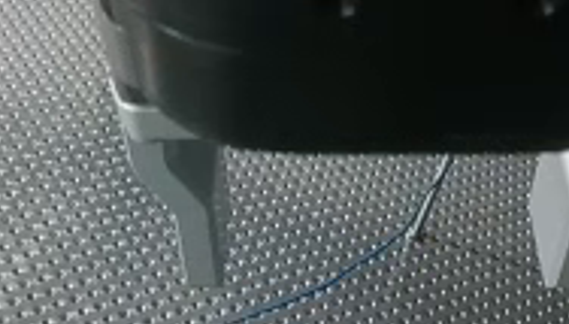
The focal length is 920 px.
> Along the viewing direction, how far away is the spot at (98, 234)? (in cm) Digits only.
77.6
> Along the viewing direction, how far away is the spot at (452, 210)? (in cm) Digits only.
91.1
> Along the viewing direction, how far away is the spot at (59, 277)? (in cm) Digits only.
73.1
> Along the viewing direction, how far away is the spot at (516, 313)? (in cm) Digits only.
81.4
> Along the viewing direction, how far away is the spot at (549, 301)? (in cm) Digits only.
83.8
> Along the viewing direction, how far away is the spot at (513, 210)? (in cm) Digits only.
93.3
